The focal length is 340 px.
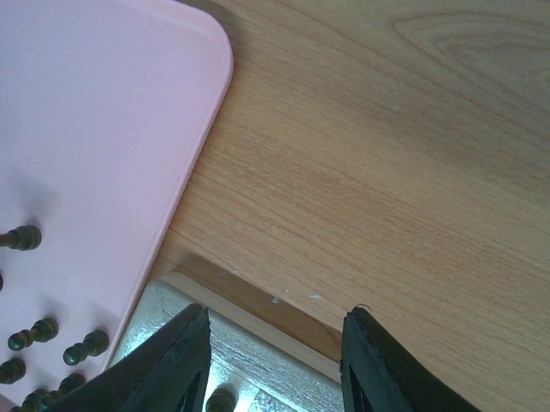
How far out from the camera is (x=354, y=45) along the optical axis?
196mm

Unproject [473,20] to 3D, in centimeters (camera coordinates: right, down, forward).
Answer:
(10.9, -10.3, 18.4)

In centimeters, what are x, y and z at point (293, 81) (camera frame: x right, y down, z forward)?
(1.1, -7.5, 20.3)

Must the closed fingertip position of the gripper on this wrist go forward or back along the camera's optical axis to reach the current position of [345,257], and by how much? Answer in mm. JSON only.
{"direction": "forward", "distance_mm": 102}

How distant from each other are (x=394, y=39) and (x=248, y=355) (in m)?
0.196

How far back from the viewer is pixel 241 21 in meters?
0.209

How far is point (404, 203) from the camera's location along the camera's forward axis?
0.191 metres

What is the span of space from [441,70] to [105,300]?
25.3cm

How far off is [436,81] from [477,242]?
93mm

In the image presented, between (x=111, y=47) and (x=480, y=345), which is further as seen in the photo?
(x=111, y=47)

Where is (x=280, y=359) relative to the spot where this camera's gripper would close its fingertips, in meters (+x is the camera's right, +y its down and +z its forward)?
(0.002, 0.049, 0.084)

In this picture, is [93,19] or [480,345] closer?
[480,345]

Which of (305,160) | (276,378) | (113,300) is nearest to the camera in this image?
(276,378)

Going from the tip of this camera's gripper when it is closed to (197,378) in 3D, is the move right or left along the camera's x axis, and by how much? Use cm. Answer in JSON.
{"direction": "left", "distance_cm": 2.0}

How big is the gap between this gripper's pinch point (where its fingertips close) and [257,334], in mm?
99

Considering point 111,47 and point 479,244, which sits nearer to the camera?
point 479,244

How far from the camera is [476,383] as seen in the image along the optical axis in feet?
0.606

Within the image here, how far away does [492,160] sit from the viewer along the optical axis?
0.599 feet

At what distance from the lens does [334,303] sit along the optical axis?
0.653ft

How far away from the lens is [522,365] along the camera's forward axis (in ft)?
0.591

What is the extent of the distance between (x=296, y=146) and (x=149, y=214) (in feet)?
0.341

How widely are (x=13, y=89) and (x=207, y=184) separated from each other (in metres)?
0.162

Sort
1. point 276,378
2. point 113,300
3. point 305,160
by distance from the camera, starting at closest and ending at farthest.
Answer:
point 276,378
point 305,160
point 113,300

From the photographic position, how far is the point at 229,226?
21.1 centimetres

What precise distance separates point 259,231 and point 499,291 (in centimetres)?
13.9

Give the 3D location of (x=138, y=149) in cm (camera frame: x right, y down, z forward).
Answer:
(-8.9, -3.6, 22.0)

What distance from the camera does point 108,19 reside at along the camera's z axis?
22.3 cm
